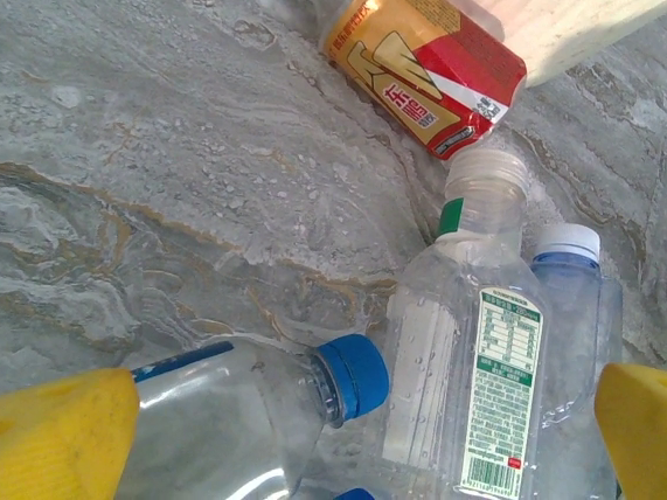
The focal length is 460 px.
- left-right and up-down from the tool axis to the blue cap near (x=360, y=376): Left by 0.1 cm, then down by 5.2 cm
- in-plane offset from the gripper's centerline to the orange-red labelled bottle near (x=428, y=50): Right by 3.0 cm, then up by 5.1 cm
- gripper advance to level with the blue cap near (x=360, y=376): 5.8 cm
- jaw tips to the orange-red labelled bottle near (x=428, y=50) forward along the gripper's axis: 15.6 cm
